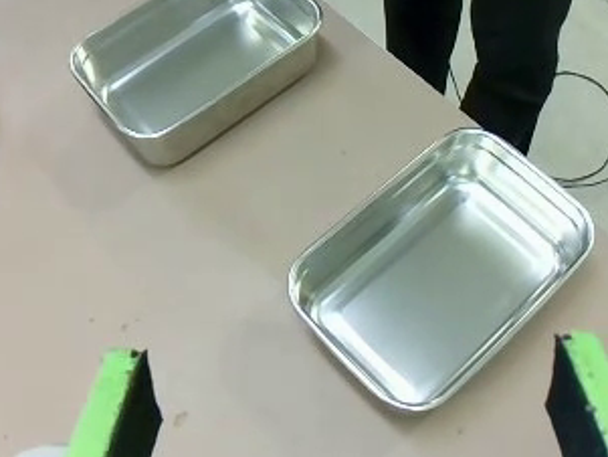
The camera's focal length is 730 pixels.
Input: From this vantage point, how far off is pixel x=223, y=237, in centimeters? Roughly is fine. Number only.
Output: 53
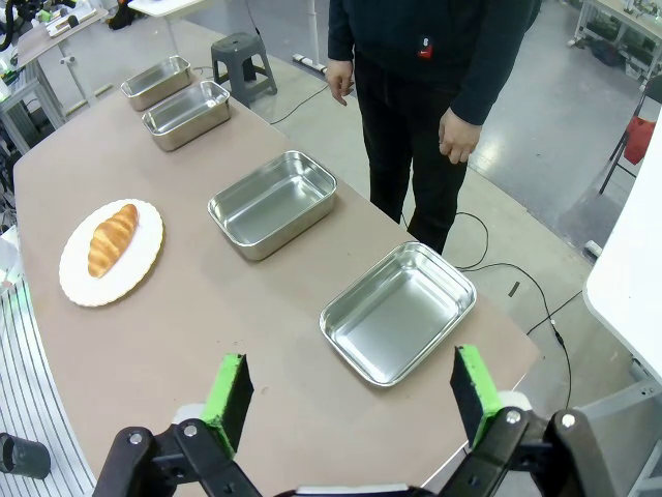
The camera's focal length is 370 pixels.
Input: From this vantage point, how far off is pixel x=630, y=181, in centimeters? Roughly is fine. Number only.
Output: 178
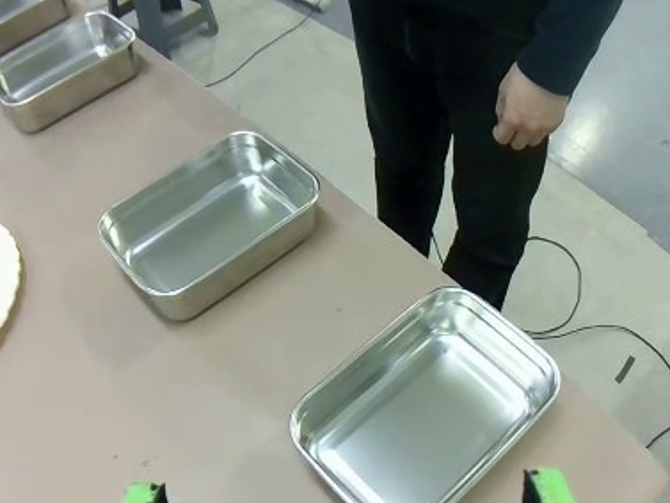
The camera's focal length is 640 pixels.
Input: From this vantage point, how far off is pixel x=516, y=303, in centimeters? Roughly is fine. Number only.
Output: 162
